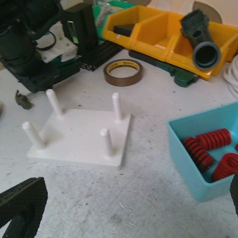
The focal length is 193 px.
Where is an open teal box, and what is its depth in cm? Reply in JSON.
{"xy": [202, 186], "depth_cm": 22.2}
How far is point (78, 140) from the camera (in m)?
0.34
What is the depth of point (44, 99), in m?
0.43
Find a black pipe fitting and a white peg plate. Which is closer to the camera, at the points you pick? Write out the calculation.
Black pipe fitting: pixel (202, 40), depth ≈ 40.6 cm
White peg plate: pixel (78, 139), depth ≈ 33.9 cm
Compare the depths: 33.9 < 40.6
Closer to the camera: white peg plate
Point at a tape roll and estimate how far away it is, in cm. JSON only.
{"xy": [123, 72], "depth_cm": 50.1}
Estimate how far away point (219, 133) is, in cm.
31.5
